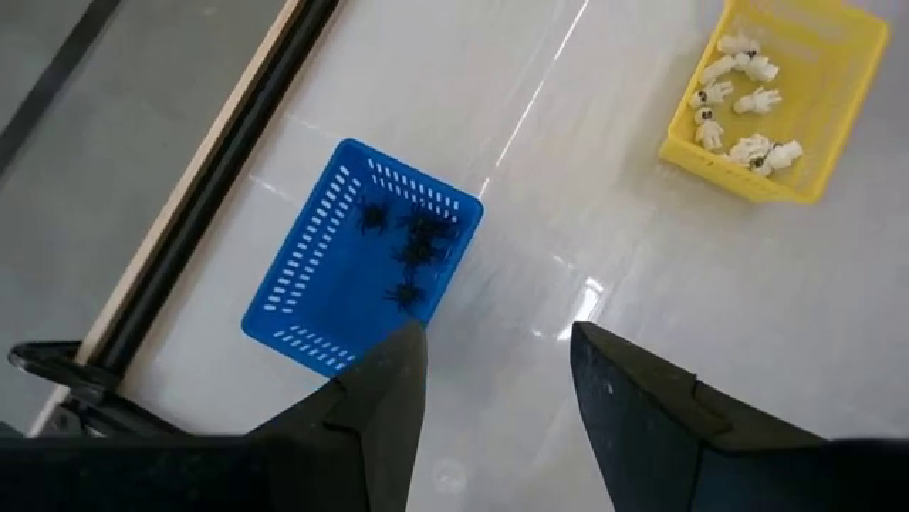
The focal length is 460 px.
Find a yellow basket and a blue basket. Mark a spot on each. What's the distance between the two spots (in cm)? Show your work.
Yellow basket: pixel (821, 37), depth ~ 35.6 cm
Blue basket: pixel (320, 315), depth ~ 36.2 cm
Difference in the image plane ~ 44.8 cm
Depth difference = 36.2 - 35.6 = 0.6 cm
Distance = sqrt(difference in the image plane**2 + depth difference**2) = sqrt(44.8**2 + 0.6**2) = 44.8 cm
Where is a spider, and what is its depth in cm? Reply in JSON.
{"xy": [405, 293], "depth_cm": 36.1}
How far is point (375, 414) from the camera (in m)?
0.064
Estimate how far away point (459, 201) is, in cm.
32.6
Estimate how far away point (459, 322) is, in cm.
36.4
